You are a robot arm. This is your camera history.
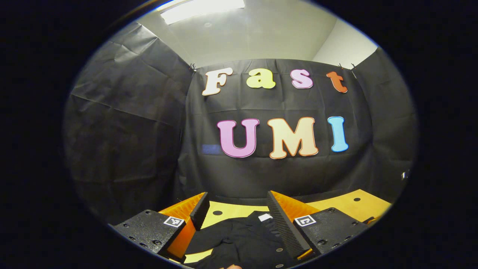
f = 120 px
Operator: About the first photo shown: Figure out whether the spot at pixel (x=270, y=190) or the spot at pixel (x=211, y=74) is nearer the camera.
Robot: The spot at pixel (x=270, y=190).
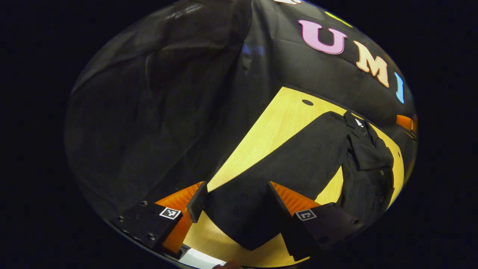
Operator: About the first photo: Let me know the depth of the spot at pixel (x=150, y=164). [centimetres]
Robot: Around 53.4 cm.
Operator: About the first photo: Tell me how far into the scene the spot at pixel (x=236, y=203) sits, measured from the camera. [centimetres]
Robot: Around 75.8 cm.
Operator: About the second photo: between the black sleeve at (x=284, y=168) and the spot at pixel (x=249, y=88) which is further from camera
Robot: The spot at pixel (x=249, y=88).
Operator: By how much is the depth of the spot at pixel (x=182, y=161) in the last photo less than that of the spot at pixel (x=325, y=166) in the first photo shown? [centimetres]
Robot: 30.0 cm.
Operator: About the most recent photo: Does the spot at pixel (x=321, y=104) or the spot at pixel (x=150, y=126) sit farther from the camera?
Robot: The spot at pixel (x=321, y=104).
